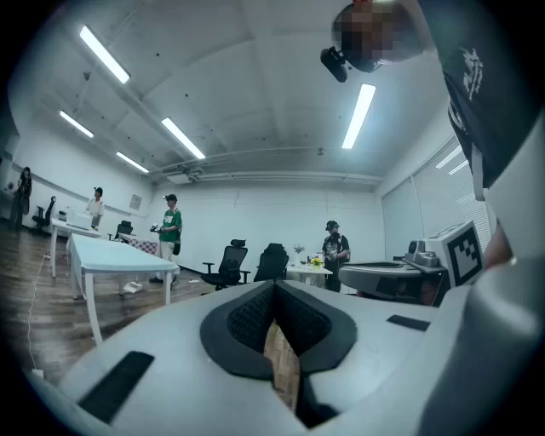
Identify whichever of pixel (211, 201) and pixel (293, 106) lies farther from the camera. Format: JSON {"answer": "pixel (211, 201)"}
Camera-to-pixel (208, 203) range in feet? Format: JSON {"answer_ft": 12.4}
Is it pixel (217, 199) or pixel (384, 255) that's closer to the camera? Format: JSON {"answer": "pixel (384, 255)"}
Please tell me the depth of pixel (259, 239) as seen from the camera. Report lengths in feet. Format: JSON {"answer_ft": 10.6}
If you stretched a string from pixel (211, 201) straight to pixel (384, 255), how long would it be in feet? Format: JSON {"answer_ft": 16.5}
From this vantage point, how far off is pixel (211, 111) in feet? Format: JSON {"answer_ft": 7.3}
